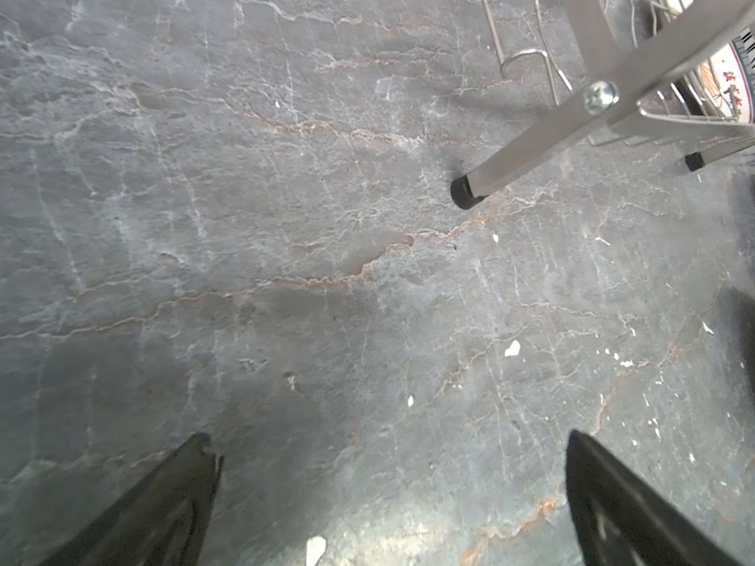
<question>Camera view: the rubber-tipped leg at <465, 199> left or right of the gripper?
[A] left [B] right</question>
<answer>[B] right</answer>
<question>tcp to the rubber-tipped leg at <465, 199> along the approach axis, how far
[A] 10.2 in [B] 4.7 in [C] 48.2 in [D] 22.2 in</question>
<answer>[B] 4.7 in</answer>
